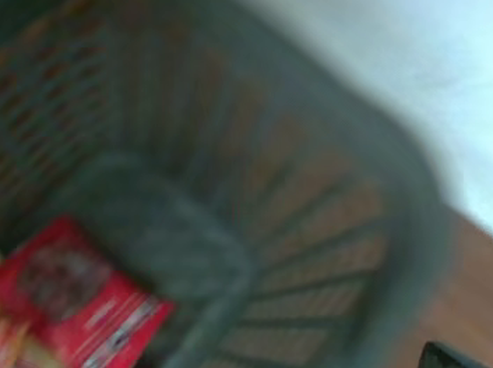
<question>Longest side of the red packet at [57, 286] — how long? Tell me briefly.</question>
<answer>It comes to about 15.2 centimetres.</answer>
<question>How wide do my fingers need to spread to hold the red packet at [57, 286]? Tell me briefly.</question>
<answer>It's about 9.0 centimetres across.</answer>
